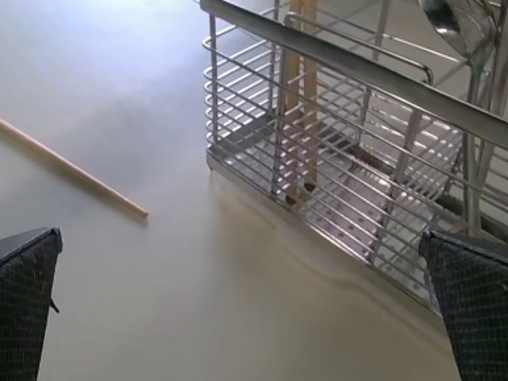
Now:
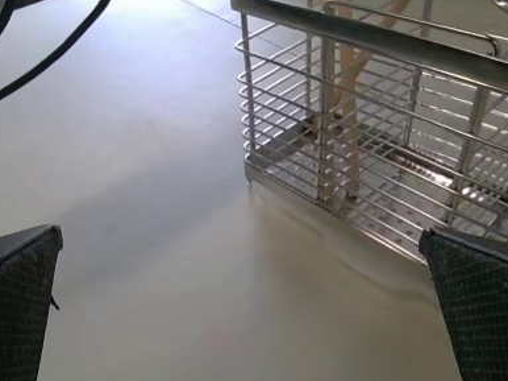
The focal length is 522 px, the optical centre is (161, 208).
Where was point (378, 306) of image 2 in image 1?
[318, 295]
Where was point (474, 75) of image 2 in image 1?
[411, 99]
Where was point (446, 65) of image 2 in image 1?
[389, 86]
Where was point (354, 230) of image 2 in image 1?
[303, 224]
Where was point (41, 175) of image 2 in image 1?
[9, 151]
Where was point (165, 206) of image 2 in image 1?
[128, 188]
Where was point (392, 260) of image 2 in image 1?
[335, 254]
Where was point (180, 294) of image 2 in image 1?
[138, 275]
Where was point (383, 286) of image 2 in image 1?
[324, 277]
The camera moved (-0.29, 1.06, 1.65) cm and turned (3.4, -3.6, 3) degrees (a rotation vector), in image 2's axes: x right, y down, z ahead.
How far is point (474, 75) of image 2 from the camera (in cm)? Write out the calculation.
In image 1: (411, 99)
Lens distortion: small
Corrected for the turn = (411, 99) rotated by (-3.4, 3.6, -3) degrees = (444, 114)
Shift in y = 114 − 75 = 39 px
Pixels from centre = 114 − 208 = -94 px
Depth = (focal length × move down − pixels from centre × move ahead) / shift = (522 × 1.06 − (-94) × 1.65) / 39 = (553.32 − (-155.1)) / 39 = 708.42 / 39 = 18.2 cm
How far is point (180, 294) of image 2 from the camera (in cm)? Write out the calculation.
In image 1: (138, 275)
Lens distortion: small
Corrected for the turn = (138, 275) rotated by (-3.4, 3.6, -3) degrees = (175, 307)
Shift in y = 307 − 294 = 13 px
Pixels from centre = 307 − 208 = 99 px
Depth = (focal length × move down − pixels from centre × move ahead) / shift = (522 × 1.06 − 99 × 1.65) / 13 = (553.32 − 163.35) / 13 = 389.97 / 13 = 30.0 cm
